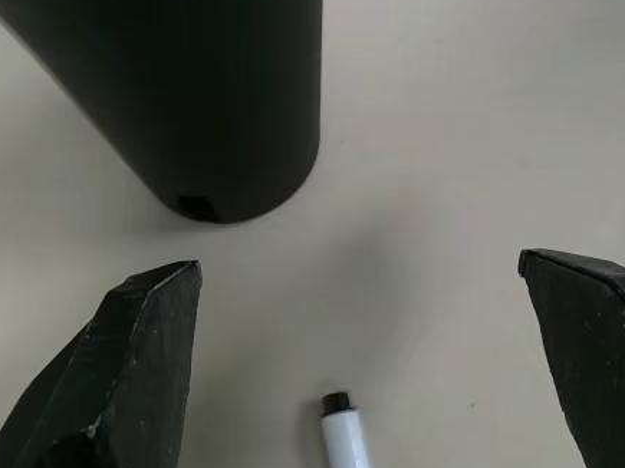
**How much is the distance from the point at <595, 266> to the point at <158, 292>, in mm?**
Approximately 65 mm

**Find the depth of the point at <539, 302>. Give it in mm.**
Approximately 101 mm

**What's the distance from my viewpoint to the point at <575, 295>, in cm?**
Approximately 8.7 cm

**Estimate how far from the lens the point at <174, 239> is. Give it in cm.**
Approximately 19.6 cm

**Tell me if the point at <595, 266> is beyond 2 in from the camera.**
Yes

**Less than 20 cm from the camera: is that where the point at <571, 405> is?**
Yes

